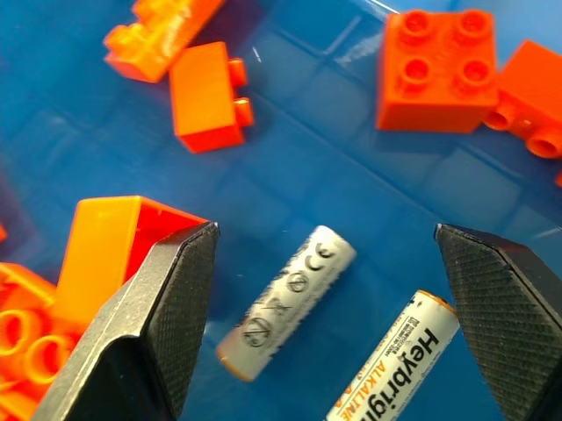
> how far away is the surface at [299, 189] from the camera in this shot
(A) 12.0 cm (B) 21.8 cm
(A)
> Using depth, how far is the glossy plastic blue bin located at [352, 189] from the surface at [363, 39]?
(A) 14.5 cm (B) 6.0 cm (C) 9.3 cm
(B)
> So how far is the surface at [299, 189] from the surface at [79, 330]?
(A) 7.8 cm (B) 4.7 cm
(A)
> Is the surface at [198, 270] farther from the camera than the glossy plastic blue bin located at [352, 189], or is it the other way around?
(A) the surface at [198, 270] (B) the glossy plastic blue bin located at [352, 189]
(B)
